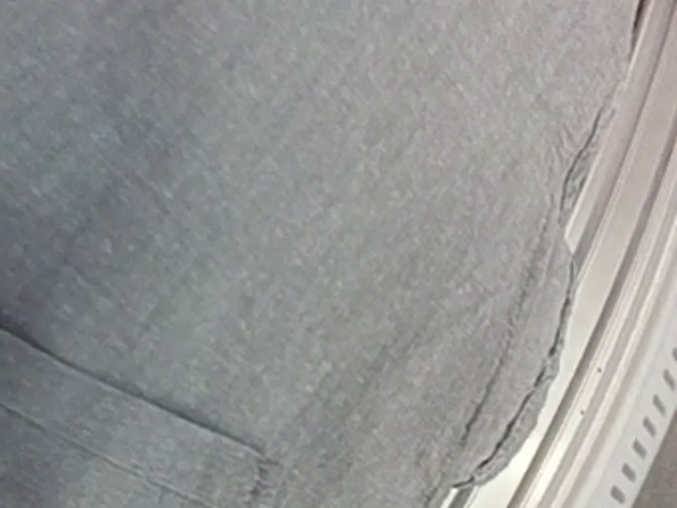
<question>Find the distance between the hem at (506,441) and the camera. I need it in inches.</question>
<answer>7.4</answer>
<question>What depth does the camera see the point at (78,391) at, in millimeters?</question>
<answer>132</answer>
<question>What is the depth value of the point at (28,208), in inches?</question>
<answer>4.9</answer>
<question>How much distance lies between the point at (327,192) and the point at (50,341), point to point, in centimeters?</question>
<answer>7.5</answer>
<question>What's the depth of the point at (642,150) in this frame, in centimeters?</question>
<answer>25.1</answer>
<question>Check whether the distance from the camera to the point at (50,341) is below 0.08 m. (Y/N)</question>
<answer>N.</answer>
